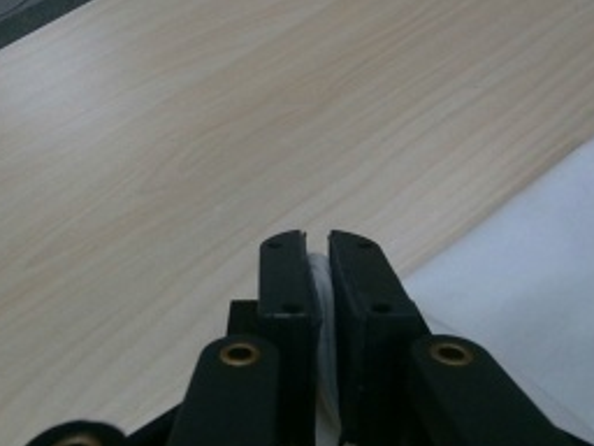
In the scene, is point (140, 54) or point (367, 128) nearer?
point (367, 128)

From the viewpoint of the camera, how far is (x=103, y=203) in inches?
11.15

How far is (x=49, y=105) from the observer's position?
0.32m

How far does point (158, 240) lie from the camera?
27.1 centimetres

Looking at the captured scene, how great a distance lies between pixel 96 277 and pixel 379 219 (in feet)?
0.50

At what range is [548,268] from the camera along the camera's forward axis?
237 mm

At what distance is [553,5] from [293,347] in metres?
0.35

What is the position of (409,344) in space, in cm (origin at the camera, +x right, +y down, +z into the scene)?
(1.7, 1.8, 7.6)

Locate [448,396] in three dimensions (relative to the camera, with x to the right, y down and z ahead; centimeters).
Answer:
(1.8, 2.1, 6.2)

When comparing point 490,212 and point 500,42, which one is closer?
point 490,212

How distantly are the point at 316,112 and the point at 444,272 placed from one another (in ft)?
0.40

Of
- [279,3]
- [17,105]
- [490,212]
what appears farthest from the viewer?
[279,3]

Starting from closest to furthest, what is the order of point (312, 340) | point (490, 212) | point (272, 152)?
1. point (312, 340)
2. point (490, 212)
3. point (272, 152)

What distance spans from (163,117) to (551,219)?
22.5 cm

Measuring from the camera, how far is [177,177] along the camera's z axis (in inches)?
11.35

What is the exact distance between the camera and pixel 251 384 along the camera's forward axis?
64 millimetres

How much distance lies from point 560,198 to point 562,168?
0.071 ft

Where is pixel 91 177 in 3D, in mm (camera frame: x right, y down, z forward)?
(-121, -26, 291)

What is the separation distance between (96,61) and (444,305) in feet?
0.89

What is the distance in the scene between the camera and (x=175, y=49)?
1.101 feet

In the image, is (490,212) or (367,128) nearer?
(490,212)

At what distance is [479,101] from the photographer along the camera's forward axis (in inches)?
11.97

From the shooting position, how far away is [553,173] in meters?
0.27
